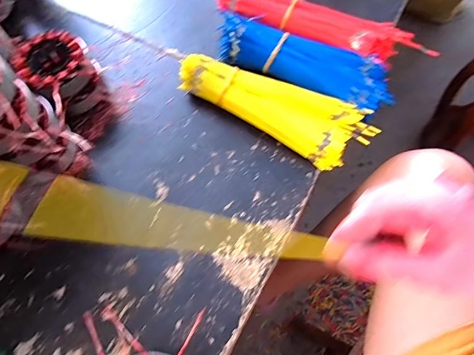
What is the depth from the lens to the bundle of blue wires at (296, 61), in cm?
49.5
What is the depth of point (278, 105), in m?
0.449
